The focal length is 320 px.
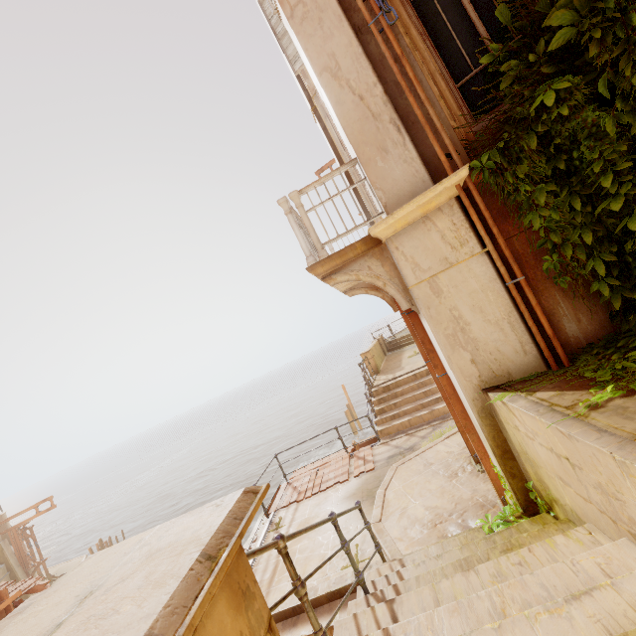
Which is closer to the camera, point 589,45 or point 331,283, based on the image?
point 589,45

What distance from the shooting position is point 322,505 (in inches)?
313

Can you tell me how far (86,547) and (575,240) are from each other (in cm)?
5930

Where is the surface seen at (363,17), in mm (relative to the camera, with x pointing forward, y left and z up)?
(4184, -595, 3955)

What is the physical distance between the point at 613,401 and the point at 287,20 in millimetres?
6009

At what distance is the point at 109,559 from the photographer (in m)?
1.25

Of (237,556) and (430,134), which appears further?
(430,134)

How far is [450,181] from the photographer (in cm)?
366

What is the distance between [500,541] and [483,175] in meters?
4.02

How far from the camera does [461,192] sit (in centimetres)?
366

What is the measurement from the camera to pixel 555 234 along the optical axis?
331 centimetres

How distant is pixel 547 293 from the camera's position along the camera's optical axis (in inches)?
141

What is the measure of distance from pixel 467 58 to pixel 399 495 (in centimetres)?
735

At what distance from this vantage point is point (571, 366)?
340cm

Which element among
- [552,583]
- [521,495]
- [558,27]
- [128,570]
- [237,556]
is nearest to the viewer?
[128,570]

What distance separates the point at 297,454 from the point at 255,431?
32071 millimetres

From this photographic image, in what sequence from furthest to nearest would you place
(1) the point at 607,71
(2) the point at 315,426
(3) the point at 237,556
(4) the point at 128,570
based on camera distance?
(2) the point at 315,426
(1) the point at 607,71
(3) the point at 237,556
(4) the point at 128,570

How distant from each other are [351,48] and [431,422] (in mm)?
9238

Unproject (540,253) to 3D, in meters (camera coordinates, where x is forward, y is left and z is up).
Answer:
(3.55, -2.48, 0.72)

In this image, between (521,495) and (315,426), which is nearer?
(521,495)

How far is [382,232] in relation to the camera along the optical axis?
4.18 meters

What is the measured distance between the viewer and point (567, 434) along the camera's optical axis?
2361 mm

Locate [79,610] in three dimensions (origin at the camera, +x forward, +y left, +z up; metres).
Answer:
(0.95, 0.71, -0.87)
